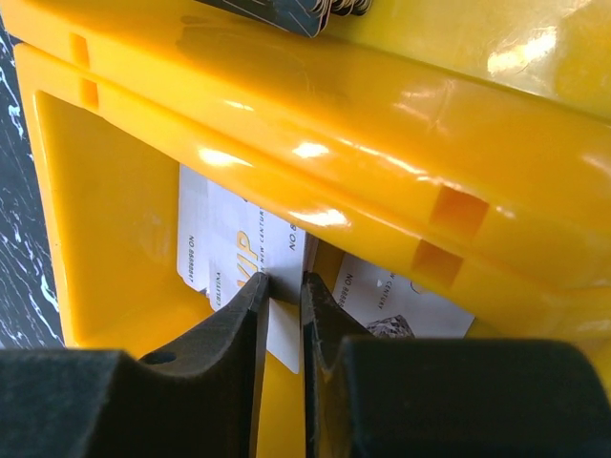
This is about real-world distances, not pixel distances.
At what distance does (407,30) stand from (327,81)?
0.156ft

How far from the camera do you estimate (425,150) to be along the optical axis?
6.4cm

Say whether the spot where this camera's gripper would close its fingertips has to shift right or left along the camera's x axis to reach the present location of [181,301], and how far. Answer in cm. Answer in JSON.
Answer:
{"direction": "left", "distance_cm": 4.8}

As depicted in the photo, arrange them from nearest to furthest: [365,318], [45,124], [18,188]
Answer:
[45,124] < [365,318] < [18,188]

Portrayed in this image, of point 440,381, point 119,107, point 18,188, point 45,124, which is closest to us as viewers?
point 440,381

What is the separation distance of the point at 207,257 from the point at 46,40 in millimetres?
94

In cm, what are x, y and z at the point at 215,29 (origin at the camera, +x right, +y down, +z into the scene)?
(-2.5, -5.6, 11.5)

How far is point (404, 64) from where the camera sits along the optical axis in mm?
123

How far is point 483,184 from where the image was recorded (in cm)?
5.7

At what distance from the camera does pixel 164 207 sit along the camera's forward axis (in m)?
0.168

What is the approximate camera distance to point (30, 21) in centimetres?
9.9

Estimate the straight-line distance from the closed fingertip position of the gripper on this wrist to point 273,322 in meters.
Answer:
0.016

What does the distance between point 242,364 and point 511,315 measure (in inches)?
1.88

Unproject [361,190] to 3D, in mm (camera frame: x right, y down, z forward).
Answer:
(9, -6, 66)

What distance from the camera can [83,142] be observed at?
12.7cm

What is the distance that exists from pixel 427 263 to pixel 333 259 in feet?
0.345

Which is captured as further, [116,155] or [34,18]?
[116,155]

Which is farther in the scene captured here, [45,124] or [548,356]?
[45,124]

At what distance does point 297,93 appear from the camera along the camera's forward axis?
2.99 inches

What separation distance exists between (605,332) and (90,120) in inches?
5.36

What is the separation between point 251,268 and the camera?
0.495 feet

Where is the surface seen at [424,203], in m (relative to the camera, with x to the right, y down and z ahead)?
(0.017, -0.004, 0.061)

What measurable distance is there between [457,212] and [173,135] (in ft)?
0.191

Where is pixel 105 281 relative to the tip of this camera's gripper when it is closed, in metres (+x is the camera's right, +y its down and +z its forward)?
(-0.069, 0.001, 0.008)

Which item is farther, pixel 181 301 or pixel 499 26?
pixel 181 301

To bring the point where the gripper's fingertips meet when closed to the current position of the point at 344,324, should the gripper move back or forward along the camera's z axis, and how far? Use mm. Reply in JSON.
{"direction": "back", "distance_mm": 56}

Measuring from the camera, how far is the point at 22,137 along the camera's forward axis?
0.299m
